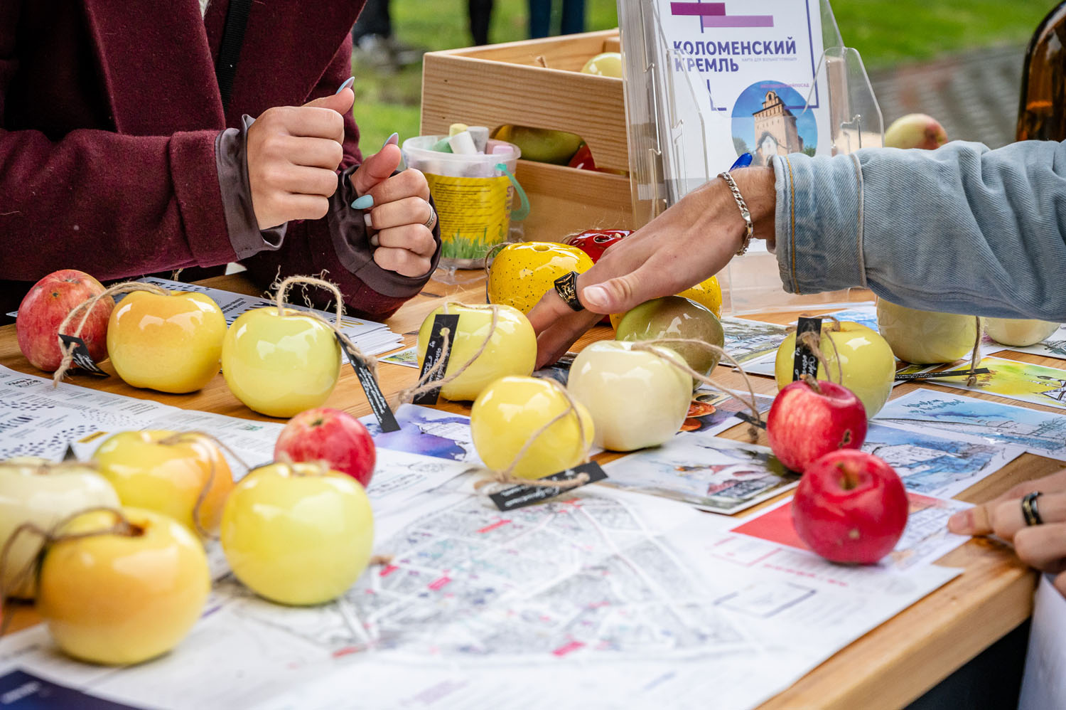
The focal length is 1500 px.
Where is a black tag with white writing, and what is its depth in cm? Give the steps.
Position in the image: (545, 491)
Endpoints: (492, 502), (603, 469)
Size in the image = √((603 − 492)² + (502 − 469)²) = 116 px
Real size ≈ 6.2 cm
Distance from the camera = focal length × real size / size in the image = 1500 × 6.2 / 116 = 80.2 cm
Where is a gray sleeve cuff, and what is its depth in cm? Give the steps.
Position in the image: (241, 194)
Endpoints: (226, 129), (255, 253)
Size in the image = √((255 − 226)² + (253 − 129)²) = 127 px
Real size ≈ 8.8 cm
Distance from the camera = focal length × real size / size in the image = 1500 × 8.8 / 127 = 103.9 cm
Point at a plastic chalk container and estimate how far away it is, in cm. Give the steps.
Position in the image: (469, 196)
Endpoints: (445, 136), (483, 264)
Size in the image = √((483 − 445)² + (264 − 136)²) = 134 px
Real size ≈ 11.4 cm
Distance from the camera = focal length × real size / size in the image = 1500 × 11.4 / 134 = 127.6 cm
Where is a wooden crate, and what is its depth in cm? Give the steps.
Position in the image: (541, 104)
Endpoints: (468, 49), (632, 224)
Size in the image = √((632 − 468)² + (224 − 49)²) = 240 px
Real size ≈ 21.9 cm
Distance from the camera = focal length × real size / size in the image = 1500 × 21.9 / 240 = 136.9 cm
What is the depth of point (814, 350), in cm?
90.0
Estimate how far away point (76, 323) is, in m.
0.98
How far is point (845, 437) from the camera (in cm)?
84.7
